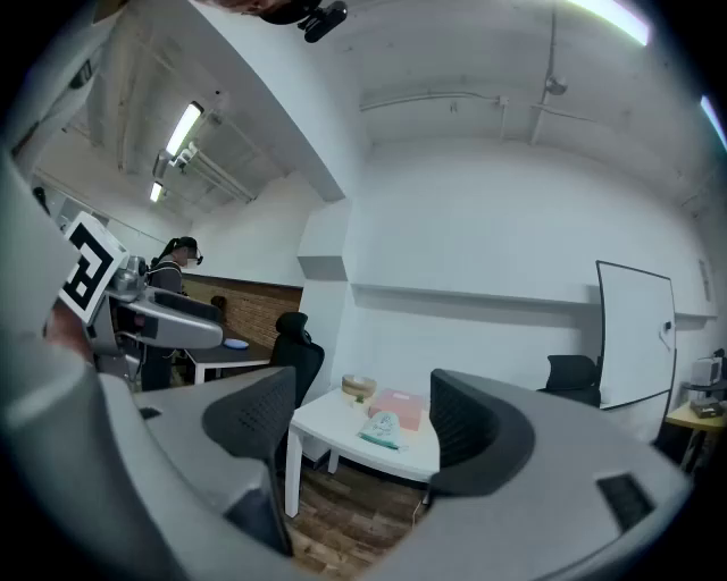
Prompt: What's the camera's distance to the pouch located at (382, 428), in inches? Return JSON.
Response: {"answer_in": 23.0}

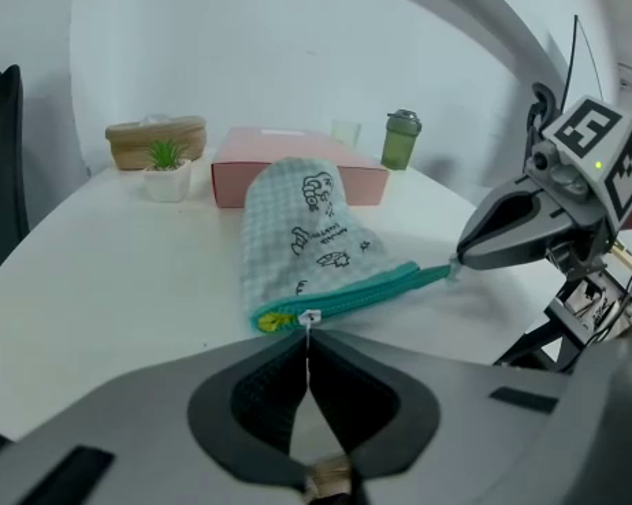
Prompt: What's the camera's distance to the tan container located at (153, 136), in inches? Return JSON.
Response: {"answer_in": 11.5}

